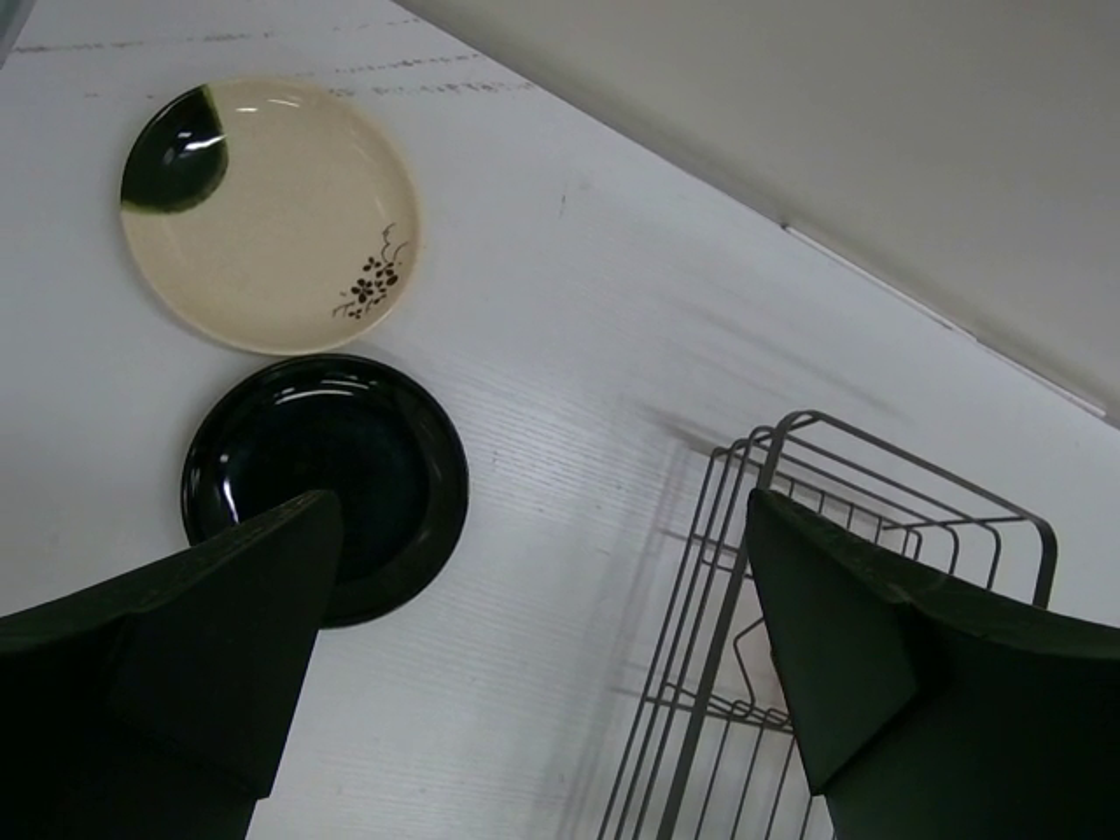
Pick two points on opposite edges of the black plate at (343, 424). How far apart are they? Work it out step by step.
Real span: about 14.9 cm
Opposite edges: (215, 408), (451, 554)
Apparent span = sqrt((451 - 215)^2 + (554 - 408)^2) = 278 px
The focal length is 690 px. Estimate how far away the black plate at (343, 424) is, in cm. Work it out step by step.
Depth = focal length * real span / apparent span = 690 * 14.9 / 278 = 37.0 cm
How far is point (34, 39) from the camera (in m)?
0.340
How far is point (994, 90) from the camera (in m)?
0.353
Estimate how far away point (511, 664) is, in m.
0.425
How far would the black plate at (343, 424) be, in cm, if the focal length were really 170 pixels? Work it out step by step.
Depth = focal length * real span / apparent span = 170 * 14.9 / 278 = 9.1 cm
